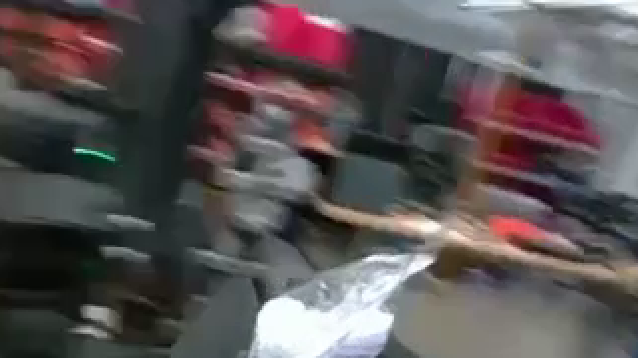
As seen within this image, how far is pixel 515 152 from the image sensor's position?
495.6cm

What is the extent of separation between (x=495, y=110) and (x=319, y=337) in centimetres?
475.2

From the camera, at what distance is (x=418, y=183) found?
270.7cm

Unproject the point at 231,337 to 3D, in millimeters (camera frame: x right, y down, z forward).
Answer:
(-11, 20, 79)

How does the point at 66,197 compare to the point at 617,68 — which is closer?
the point at 66,197

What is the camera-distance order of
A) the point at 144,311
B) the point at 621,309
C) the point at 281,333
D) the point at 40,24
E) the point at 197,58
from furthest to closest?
the point at 621,309 → the point at 40,24 → the point at 144,311 → the point at 197,58 → the point at 281,333

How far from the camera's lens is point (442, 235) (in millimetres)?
2322

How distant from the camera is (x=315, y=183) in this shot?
7.541 feet

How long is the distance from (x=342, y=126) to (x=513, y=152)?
9.750 ft

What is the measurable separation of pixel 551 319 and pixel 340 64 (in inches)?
117.14

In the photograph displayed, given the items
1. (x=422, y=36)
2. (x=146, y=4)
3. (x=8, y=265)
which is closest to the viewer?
(x=8, y=265)

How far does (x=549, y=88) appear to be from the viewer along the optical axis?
4971mm

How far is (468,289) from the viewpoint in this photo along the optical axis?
15.231 ft

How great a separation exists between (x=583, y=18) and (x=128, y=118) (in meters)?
5.007

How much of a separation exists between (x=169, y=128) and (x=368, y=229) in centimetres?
185.8

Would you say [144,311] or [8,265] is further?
[144,311]

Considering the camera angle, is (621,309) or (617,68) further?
(617,68)

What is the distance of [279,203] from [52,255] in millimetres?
1970

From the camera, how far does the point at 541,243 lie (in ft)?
8.650

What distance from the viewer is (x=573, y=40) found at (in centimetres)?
496.6

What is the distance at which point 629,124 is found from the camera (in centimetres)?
506.3

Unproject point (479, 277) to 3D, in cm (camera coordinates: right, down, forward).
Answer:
(114.2, 72.3, 494.5)

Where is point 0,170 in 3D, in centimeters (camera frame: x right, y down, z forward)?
(-15.3, -0.5, 28.8)
